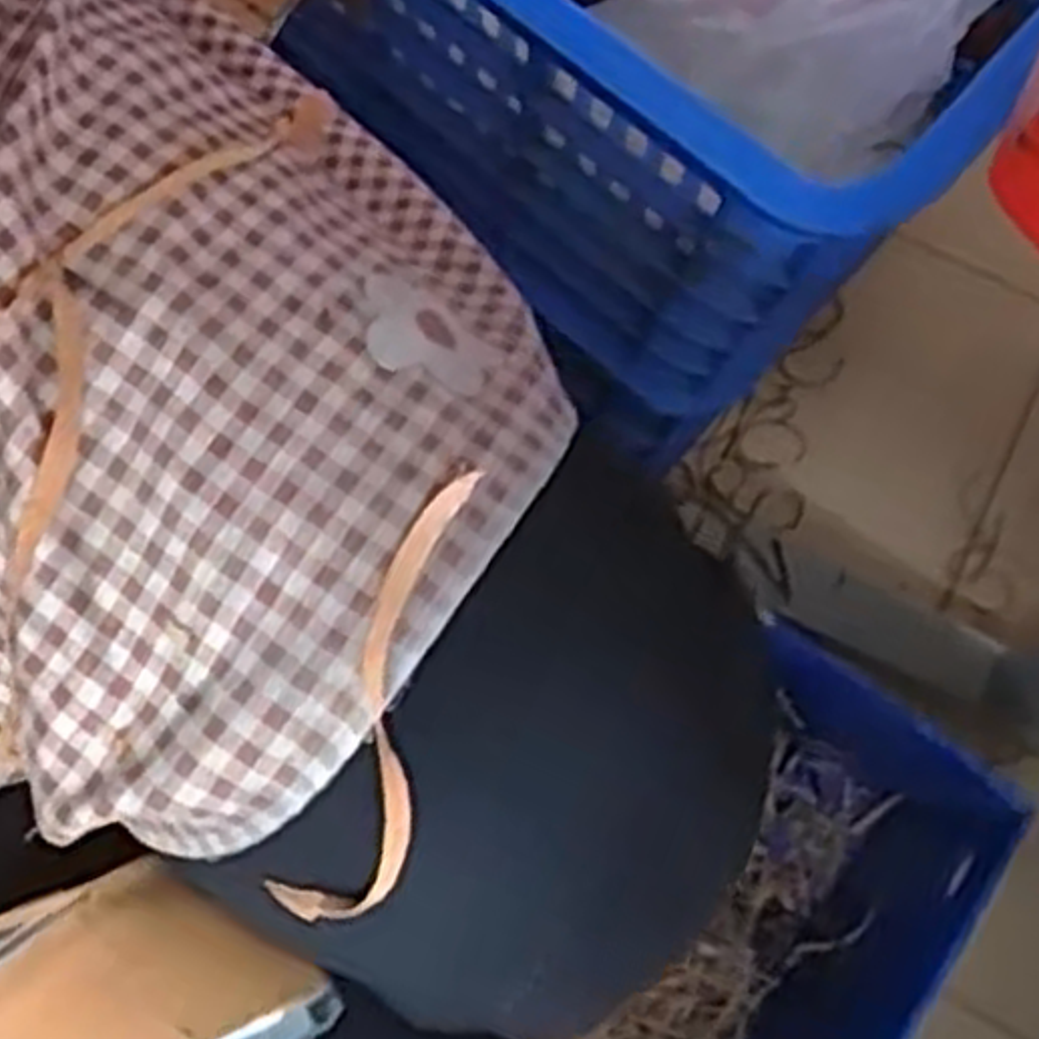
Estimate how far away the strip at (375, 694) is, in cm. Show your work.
Edges: (479, 471), (307, 925)
True size: about 9.8 cm
Apparent size = sqrt((479 - 307)^2 + (925 - 471)^2) = 485 px
Focal length: about 1400 px
Depth = focal length * true size / apparent size = 1400 * 9.8 / 485 = 28.3 cm
